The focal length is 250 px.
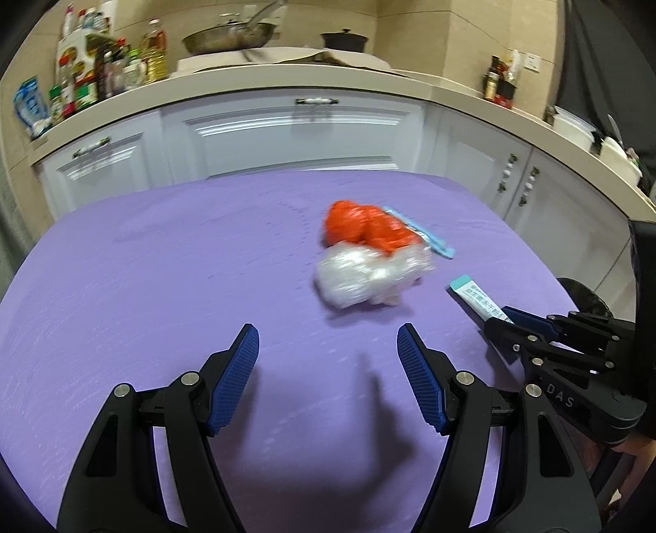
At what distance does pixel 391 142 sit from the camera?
2.469 ft

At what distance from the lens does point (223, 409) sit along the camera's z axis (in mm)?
68

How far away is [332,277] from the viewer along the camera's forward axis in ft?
0.555

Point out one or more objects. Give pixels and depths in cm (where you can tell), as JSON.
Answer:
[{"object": "purple cloth", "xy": [163, 267], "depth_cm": 19.8}, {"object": "clear crumpled bag", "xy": [361, 279]}, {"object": "orange wrapper", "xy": [363, 228], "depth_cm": 20.6}]

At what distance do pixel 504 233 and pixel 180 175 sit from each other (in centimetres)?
70.3

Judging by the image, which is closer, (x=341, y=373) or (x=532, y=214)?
(x=341, y=373)

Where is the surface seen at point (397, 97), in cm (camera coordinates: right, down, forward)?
(20.7, -51.5, 63.4)

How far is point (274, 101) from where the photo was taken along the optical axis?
0.521 metres

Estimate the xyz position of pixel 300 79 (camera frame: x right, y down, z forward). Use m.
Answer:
(-0.072, -0.453, 0.495)

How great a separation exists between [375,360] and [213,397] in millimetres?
112

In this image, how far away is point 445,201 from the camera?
32.5cm

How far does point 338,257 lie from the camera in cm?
17.8

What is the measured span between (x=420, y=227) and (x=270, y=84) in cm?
50.9

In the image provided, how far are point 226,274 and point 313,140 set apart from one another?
567 millimetres

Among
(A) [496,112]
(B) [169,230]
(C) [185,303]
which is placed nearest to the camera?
(C) [185,303]

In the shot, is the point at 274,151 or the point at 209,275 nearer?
the point at 209,275

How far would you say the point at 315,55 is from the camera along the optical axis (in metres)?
0.501

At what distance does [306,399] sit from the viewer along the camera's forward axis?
0.132 m
